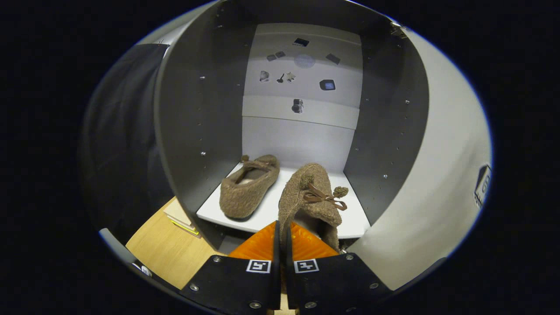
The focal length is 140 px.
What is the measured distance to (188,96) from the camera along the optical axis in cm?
16.1

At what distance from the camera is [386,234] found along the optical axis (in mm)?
148

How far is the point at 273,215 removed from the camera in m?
0.251

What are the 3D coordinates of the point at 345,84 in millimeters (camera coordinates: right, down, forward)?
(178, -260, 326)

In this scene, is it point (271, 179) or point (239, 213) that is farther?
point (271, 179)

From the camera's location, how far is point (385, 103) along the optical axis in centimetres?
21.1

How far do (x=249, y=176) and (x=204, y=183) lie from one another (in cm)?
9.8

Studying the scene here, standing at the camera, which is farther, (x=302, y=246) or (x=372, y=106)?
(x=372, y=106)

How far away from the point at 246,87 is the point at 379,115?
366mm

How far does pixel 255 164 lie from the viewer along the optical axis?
0.964 ft

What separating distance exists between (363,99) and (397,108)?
16.8 centimetres

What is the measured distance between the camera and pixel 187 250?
1.102ft

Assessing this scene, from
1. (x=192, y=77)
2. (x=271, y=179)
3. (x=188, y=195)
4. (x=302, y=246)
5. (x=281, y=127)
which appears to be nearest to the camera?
(x=302, y=246)

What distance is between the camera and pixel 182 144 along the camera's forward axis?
0.590 ft

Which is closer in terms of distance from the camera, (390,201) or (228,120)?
(390,201)

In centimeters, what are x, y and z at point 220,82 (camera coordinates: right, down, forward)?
(-13.4, -19.5, 23.3)

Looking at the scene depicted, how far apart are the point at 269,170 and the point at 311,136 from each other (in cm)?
19.8

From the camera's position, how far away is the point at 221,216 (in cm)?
23.0

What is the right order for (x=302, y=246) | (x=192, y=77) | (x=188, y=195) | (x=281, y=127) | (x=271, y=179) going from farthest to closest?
1. (x=281, y=127)
2. (x=271, y=179)
3. (x=188, y=195)
4. (x=192, y=77)
5. (x=302, y=246)

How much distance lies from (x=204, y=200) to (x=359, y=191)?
0.349 meters

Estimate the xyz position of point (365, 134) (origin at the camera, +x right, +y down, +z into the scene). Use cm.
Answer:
(20.4, -8.3, 31.4)

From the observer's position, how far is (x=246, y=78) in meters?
0.346

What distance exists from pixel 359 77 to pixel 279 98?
25.6 centimetres
